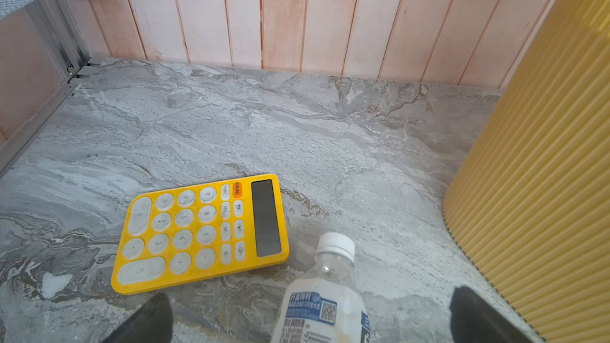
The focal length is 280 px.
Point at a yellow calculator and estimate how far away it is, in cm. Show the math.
Pixel: (211, 229)
Endpoints: (118, 246), (284, 219)
Apparent span = sqrt((284 - 118)^2 + (246 - 219)^2) = 168 px
Real span ≈ 13.8 cm
Depth = focal length * real span / apparent span = 280 * 13.8 / 168 = 23.0 cm
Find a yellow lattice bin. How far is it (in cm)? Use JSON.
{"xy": [585, 201], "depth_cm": 16.6}
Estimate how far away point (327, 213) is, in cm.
28.4
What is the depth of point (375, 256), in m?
0.260
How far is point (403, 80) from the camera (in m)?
0.486
